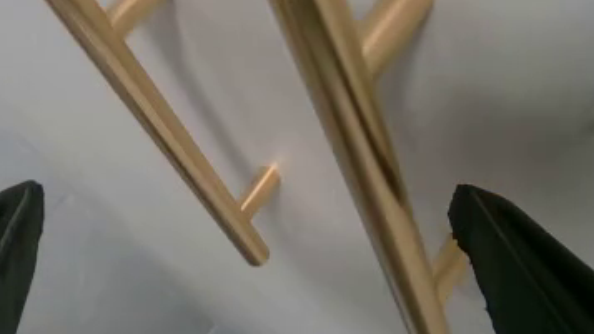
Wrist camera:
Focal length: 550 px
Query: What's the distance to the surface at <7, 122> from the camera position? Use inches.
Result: approx. 18.8 in
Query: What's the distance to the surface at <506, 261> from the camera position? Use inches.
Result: approx. 4.4 in
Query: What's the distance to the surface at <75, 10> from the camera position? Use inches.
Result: approx. 5.3 in
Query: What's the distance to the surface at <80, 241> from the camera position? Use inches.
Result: approx. 23.7 in
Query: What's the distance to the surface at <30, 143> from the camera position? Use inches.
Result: approx. 19.8 in
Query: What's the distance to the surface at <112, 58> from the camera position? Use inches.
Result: approx. 5.9 in
